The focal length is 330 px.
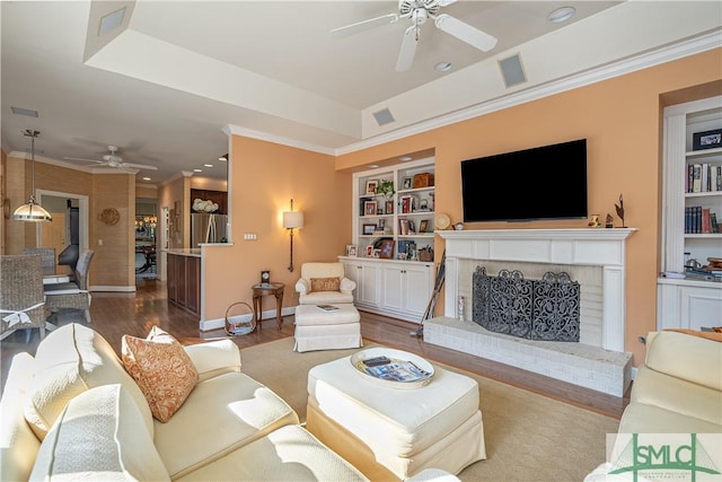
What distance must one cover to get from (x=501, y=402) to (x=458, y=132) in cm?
311

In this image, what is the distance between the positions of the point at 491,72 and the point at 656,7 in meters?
1.35

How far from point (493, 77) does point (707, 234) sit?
2439 mm

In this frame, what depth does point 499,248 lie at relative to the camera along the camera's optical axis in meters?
3.66

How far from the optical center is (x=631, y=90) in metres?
2.96

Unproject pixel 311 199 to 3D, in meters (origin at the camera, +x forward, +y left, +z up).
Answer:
(5.58, 0.83, 0.71)

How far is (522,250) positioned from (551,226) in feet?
1.27

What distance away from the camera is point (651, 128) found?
9.36 feet

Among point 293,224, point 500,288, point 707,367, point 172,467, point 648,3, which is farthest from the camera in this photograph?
point 293,224

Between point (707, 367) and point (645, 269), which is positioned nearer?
point (707, 367)

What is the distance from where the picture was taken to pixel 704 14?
2492mm

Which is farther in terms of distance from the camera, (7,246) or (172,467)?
(7,246)

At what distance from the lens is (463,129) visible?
4.15m

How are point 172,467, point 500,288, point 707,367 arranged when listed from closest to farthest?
point 172,467, point 707,367, point 500,288

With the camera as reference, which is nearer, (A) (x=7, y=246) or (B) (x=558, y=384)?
(B) (x=558, y=384)

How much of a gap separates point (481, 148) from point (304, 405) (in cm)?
336

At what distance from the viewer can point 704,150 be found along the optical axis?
288 cm

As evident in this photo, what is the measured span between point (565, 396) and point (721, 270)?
1.66m

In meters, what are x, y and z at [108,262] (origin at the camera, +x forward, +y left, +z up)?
(7.45, 5.71, -0.49)

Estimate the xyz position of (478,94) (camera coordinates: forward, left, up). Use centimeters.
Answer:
(379, -136, 169)

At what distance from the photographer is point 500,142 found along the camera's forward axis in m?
3.81

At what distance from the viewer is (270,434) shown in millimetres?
1442

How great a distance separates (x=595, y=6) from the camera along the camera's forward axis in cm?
275
